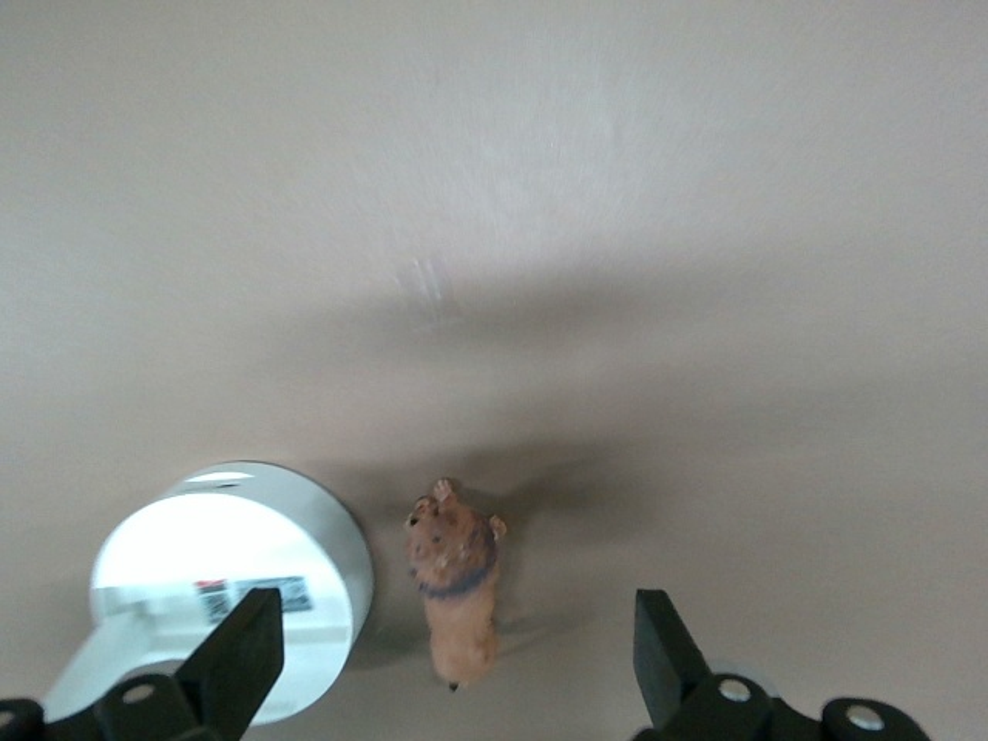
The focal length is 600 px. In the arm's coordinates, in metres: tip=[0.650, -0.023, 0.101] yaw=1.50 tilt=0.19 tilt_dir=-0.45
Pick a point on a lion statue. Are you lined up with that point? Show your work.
Lion statue: pixel (454, 582)
Where the gripper would land: (492, 451)
Error right in the picture ≈ -0.009 m
Error up in the picture ≈ -0.021 m
Picture right, in the arm's axes = (cos(yaw), sin(yaw)) = (cos(1.50), sin(1.50)) = (0.071, 0.997)
Picture up, in the arm's axes = (-sin(yaw), cos(yaw)) = (-0.997, 0.071)
Move = error right × picture right + error up × picture up = -0.009 × (0.071, 0.997) + (-0.021) × (-0.997, 0.071) = (0.020, -0.010) m
Target = tip + move = (0.650, -0.023) + (0.020, -0.010) = (0.670, -0.033) m
Length of the move = √(0.020² + (-0.010)²) = 0.022 m
Lined up (within 0.02 m)? 0.022 ≥ 0.02, so no
